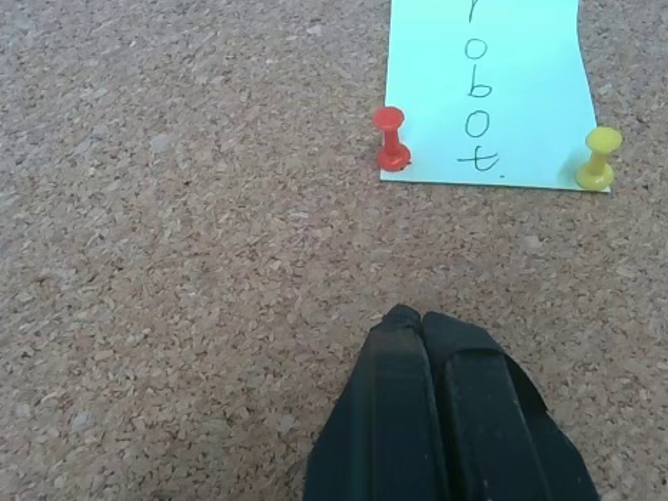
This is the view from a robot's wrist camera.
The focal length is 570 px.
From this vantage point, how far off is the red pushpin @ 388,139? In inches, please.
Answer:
Roughly 4.8 inches.
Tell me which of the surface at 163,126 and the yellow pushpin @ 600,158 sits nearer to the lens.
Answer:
The yellow pushpin @ 600,158 is closer to the camera.
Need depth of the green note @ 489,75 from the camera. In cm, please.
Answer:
I'd say 14.5 centimeters.
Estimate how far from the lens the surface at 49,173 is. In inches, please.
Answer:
Approximately 5.2 inches.
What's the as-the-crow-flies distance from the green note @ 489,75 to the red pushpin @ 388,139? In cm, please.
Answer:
~4.2 centimeters
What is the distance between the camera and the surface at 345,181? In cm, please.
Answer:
The depth is 12.8 centimeters.
